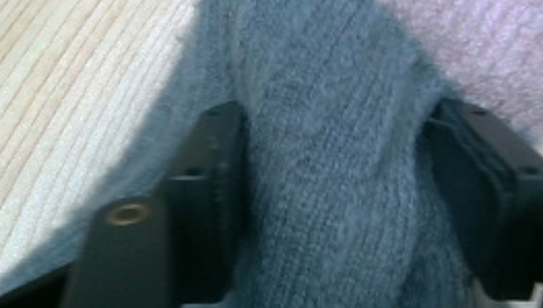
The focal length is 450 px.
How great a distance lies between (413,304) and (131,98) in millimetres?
89

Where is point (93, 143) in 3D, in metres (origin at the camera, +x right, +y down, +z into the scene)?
(-0.047, -0.003, 0.124)

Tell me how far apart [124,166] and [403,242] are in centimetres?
7.3

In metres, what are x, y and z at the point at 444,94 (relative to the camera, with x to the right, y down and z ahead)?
(0.037, -0.013, 0.093)

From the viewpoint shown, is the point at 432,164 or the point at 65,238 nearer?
the point at 432,164

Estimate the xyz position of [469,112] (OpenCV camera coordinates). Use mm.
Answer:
(40, -8, 87)

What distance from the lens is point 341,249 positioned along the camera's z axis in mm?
81

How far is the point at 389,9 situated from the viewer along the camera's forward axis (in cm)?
9.4

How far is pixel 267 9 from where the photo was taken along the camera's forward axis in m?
0.098

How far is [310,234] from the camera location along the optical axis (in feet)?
0.272

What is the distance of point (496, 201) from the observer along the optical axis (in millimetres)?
71

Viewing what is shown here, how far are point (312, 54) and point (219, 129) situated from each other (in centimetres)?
2.4

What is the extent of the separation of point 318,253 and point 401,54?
44 millimetres

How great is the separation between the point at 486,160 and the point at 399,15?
37 mm

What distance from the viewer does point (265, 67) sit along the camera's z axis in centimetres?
9.4

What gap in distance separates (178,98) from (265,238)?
1.81 inches

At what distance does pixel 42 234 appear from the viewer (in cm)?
12.0

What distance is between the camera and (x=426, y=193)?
9.0cm

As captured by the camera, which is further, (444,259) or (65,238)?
(65,238)

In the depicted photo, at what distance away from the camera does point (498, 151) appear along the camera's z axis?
7.5 centimetres
